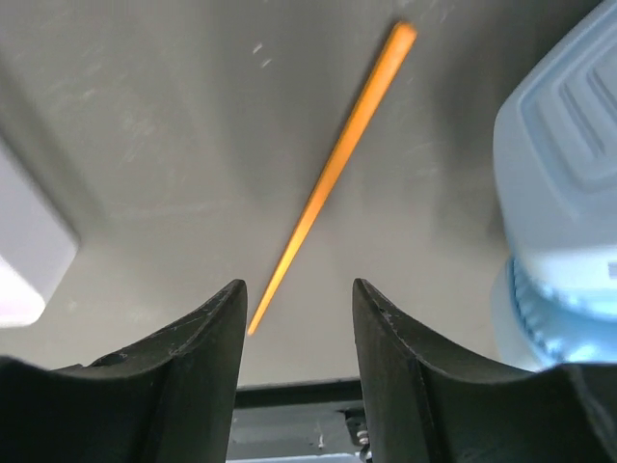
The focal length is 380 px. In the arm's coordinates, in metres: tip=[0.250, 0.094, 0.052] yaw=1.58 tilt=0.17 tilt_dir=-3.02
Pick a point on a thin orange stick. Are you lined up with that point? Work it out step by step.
Thin orange stick: pixel (333, 164)
Going straight down, the gripper lands at: (301, 223)
Gap right in the image ≈ 0.012 m
Gap up in the image ≈ 0.033 m
Image right, in the arm's axes = (cos(yaw), sin(yaw)) = (cos(1.58), sin(1.58)) = (-0.009, 1.000)
Image up, in the arm's axes = (-sin(yaw), cos(yaw)) = (-1.000, -0.009)
Move = gap right × image right + gap up × image up = 0.012 × (-0.009, 1.000) + 0.033 × (-1.000, -0.009) = (-0.033, 0.012) m
Target = tip + move = (0.250, 0.094) + (-0.033, 0.012) = (0.217, 0.106) m
Length of the move = √((-0.033)² + 0.012²) = 0.035 m
Lined up (within 0.02 m)? 0.035 ≥ 0.02, so no
